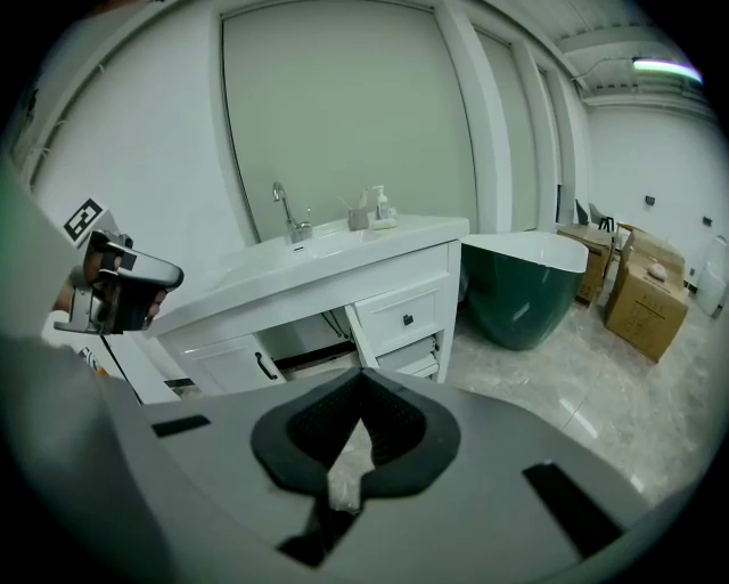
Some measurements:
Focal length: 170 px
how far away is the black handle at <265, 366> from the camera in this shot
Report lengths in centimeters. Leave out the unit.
45.6
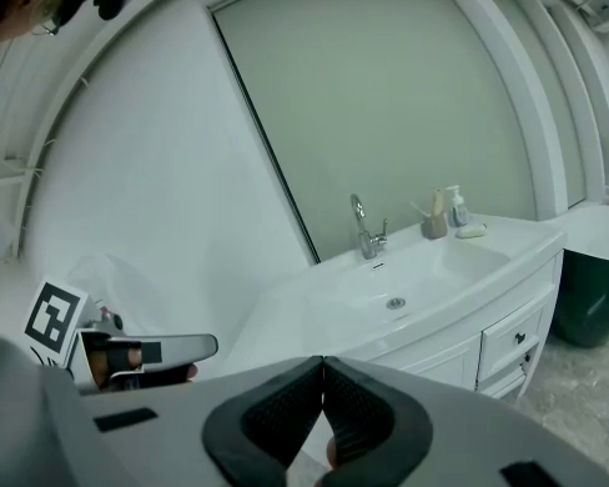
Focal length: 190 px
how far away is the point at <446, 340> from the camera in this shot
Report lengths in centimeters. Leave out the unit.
31.5
